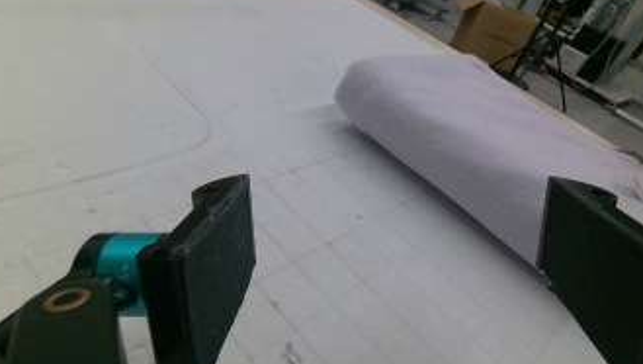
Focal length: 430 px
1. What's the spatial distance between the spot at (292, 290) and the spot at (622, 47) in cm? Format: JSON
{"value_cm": 348.9}
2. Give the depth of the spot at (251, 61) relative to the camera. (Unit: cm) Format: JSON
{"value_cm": 31.3}
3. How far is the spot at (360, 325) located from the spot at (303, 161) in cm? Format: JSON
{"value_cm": 10.1}
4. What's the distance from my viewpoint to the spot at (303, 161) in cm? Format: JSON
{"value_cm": 23.5}
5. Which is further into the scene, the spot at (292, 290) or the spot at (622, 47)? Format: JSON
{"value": "spot at (622, 47)"}
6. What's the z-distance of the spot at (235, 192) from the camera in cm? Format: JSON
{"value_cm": 9.1}
